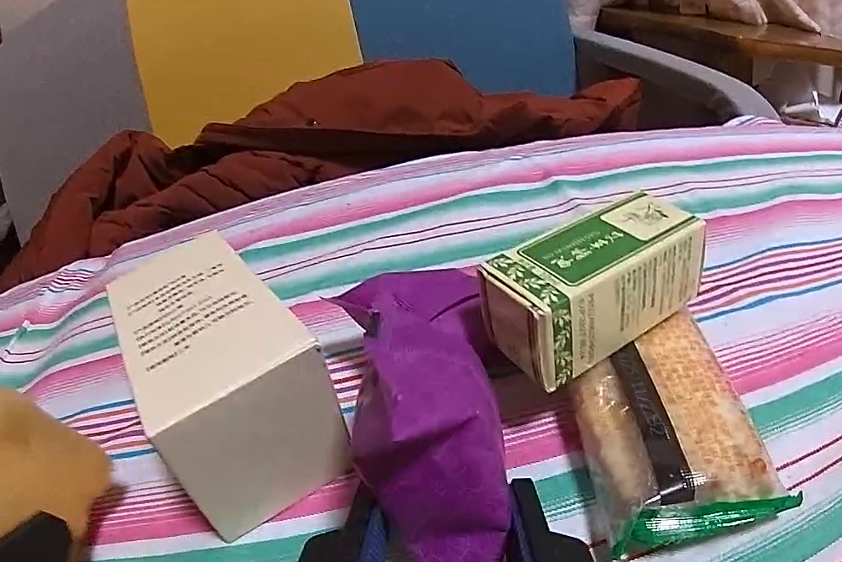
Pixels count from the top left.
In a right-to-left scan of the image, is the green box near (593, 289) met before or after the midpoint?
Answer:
before
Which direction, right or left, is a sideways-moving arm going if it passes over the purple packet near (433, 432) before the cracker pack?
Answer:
right
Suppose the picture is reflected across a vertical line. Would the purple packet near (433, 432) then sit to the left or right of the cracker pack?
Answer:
right
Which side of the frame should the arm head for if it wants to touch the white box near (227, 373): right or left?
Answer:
left
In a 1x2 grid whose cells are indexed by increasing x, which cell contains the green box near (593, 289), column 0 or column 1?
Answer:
column 1
